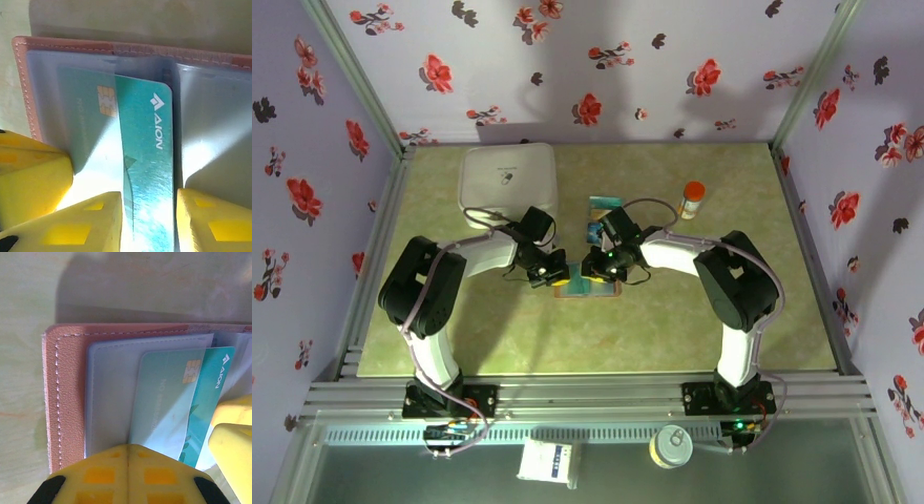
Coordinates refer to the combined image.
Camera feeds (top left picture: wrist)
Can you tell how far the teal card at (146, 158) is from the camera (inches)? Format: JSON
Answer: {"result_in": 3.8}
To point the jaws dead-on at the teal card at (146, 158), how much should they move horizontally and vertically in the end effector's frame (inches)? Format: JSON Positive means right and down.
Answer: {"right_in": 0.0, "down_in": -0.4}
